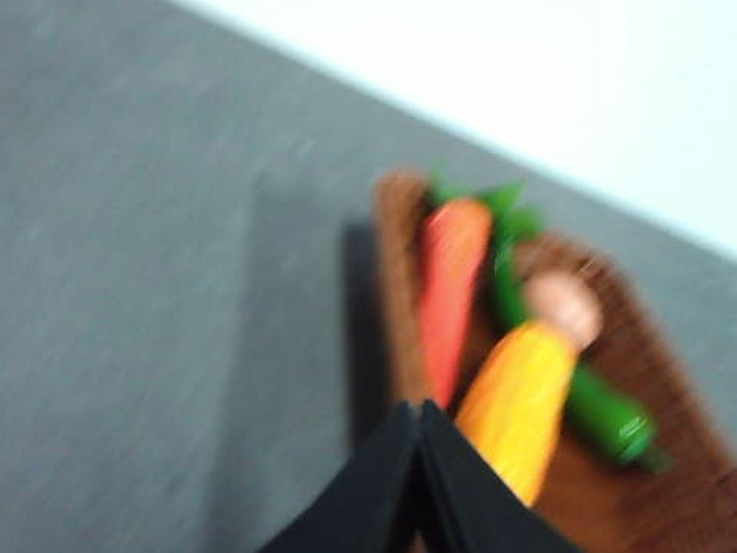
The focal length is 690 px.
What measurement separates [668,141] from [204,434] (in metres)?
0.688

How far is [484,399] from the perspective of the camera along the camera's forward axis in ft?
1.080

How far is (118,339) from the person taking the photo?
33.0 centimetres

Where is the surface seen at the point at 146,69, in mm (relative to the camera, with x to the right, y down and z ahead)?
(-176, -165, 563)

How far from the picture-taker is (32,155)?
1.347 feet

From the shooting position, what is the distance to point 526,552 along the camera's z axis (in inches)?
2.97

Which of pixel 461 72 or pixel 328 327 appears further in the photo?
pixel 461 72

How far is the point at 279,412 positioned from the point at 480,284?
0.600 feet

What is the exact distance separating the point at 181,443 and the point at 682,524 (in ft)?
0.804

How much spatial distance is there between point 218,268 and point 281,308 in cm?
4.2

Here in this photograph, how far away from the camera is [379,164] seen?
620 millimetres

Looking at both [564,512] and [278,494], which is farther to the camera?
[564,512]

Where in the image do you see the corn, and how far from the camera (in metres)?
(523, 405), 0.324 metres

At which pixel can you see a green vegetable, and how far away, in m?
[604, 422], 0.377 m

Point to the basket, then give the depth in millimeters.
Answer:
(684, 497), 354 millimeters

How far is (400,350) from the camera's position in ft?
1.008

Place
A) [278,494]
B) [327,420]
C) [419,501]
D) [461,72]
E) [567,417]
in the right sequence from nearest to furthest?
[419,501] → [278,494] → [327,420] → [567,417] → [461,72]

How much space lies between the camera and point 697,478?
35.5cm

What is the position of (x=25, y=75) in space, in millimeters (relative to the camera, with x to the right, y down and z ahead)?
(-227, -134, 477)

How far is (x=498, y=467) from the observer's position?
29.2 cm
